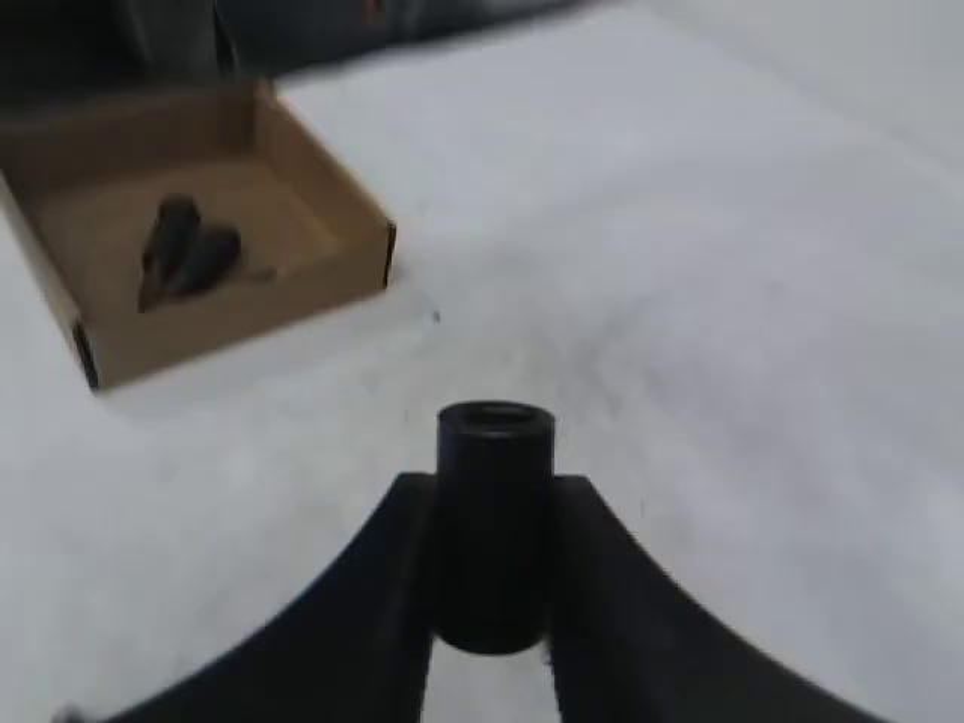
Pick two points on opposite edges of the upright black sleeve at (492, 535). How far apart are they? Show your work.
True size ~ 3.7 cm
Endpoints: (485, 654), (502, 400)
Size in pixels = sqrt((502 - 485)**2 + (654 - 400)**2) = 255 px
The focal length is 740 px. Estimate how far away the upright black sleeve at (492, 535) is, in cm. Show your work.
Depth = focal length * true size / size in pixels = 740 * 3.7 / 255 = 10.7 cm
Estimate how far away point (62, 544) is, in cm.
27.2
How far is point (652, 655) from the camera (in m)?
0.069
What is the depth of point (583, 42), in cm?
69.5
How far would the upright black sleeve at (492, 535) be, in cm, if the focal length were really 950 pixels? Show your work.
Depth = focal length * true size / size in pixels = 950 * 3.7 / 255 = 13.8 cm
